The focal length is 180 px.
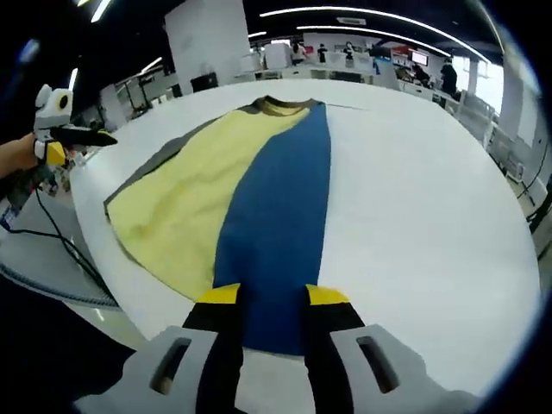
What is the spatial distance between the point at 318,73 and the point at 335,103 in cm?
229.0

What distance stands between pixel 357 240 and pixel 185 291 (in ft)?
0.48

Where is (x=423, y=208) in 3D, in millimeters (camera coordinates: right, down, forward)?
(162, 2, 148)

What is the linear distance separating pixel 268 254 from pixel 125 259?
6.55 inches

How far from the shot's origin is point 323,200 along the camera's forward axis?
17.2 centimetres

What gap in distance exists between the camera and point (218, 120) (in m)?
0.33

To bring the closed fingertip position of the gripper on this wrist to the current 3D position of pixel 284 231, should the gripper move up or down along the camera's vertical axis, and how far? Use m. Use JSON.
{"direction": "up", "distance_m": 0.035}

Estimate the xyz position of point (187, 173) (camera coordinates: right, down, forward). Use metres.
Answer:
(-0.118, -0.045, 0.229)

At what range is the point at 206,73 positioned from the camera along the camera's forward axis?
84.96 inches

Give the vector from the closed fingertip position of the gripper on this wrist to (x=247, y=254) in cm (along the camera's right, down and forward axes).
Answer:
(-3.0, -2.0, 0.5)

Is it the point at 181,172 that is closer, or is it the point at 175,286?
the point at 175,286

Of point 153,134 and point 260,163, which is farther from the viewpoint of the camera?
point 153,134

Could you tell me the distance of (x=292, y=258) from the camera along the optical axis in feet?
0.44

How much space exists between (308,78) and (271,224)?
2.40 meters

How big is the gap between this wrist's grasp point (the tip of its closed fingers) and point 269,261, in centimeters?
2.1

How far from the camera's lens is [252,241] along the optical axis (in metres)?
0.14

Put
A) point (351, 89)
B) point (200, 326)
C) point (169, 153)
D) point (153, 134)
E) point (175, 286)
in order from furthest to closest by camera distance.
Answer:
point (351, 89)
point (153, 134)
point (169, 153)
point (175, 286)
point (200, 326)

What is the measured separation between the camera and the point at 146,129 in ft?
1.97

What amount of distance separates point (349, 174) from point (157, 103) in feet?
5.77

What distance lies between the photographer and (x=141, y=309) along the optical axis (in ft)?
0.36

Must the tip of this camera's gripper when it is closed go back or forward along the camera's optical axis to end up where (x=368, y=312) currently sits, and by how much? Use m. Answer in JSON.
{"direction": "back", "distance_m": 0.032}

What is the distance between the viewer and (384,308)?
0.10 metres

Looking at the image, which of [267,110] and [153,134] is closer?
[267,110]

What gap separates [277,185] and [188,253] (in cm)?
10.7

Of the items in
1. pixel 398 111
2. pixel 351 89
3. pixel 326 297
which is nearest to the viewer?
pixel 326 297

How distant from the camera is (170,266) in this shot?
138mm

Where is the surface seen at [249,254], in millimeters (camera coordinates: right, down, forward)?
(-18, 36, 133)
